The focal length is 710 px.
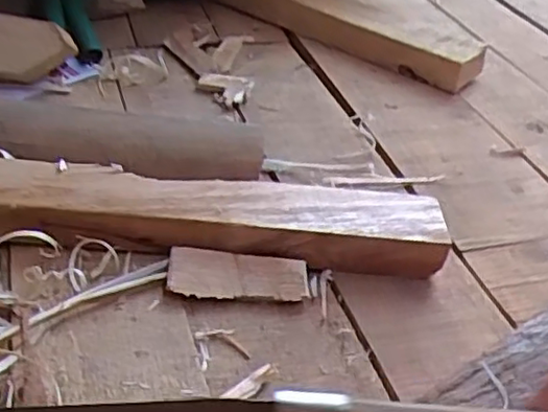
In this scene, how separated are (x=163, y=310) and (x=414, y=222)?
15.8 centimetres

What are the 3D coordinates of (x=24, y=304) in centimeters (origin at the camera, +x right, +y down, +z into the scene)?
(-13.4, 5.3, 37.8)

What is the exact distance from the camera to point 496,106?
0.630 meters

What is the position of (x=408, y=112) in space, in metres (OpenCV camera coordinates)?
(0.113, -0.078, 0.604)

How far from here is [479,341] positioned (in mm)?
398

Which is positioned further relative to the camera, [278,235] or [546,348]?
[278,235]

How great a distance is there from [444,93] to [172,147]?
0.277 metres

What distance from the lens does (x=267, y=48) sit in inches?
27.38

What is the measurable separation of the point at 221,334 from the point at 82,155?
0.541ft

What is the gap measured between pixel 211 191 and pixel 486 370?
7.27 inches

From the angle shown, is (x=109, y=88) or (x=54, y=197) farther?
(x=109, y=88)

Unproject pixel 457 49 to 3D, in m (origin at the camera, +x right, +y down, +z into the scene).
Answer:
(0.163, -0.139, 0.643)

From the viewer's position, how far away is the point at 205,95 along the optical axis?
608mm

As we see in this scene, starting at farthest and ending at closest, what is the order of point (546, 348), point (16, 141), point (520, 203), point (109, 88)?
point (109, 88) → point (520, 203) → point (16, 141) → point (546, 348)

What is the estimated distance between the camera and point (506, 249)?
46.8 cm

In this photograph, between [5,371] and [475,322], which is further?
[475,322]

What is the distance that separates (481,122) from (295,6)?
9.42 inches

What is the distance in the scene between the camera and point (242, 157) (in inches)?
18.98

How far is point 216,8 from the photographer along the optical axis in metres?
0.767

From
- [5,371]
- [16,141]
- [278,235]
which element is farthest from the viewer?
[16,141]

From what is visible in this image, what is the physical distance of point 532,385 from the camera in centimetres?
35.9

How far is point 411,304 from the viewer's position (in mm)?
418

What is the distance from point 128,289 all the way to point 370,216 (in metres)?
0.148
